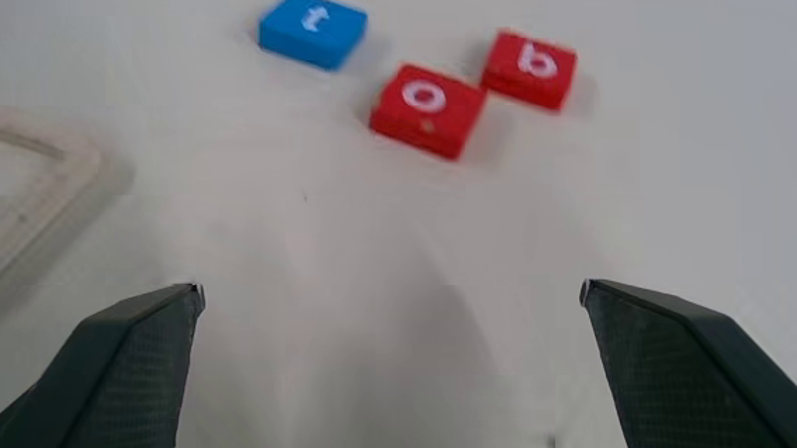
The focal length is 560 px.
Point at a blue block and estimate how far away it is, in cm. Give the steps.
Location: (311, 30)
Edges: (267, 15), (356, 44)
Size in pixels = √((356 − 267)² + (44 − 15)²) = 94 px
Real size ≈ 3.3 cm
Depth = focal length × real size ÷ size in pixels = 560 × 3.3 ÷ 94 = 19.7 cm
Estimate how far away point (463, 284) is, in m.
0.149
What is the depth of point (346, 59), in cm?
20.3
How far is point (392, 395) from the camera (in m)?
0.128
